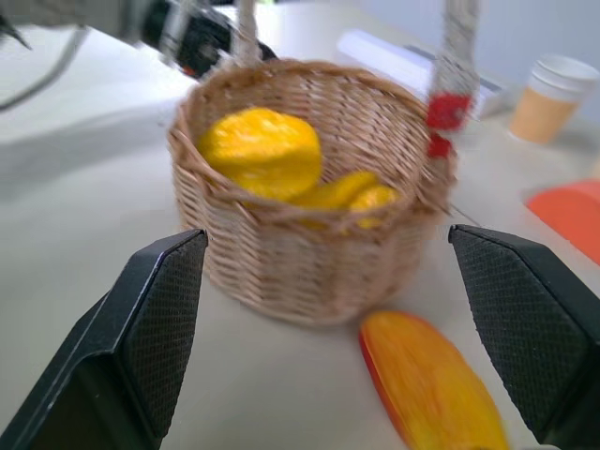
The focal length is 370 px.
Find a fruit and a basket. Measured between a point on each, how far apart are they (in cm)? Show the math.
Fruit: at (265, 149), depth ≈ 24.8 cm
Basket: at (296, 272), depth ≈ 20.0 cm
Difference across the image ≈ 7.9 cm
Depth difference = 24.8 - 20.0 = 4.8 cm
Distance = sqrt(difference across the image^2 + depth difference^2) = sqrt(7.9^2 + 4.8^2) = 9.2 cm
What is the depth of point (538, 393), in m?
0.07
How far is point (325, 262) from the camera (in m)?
0.19
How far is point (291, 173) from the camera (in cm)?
25.5
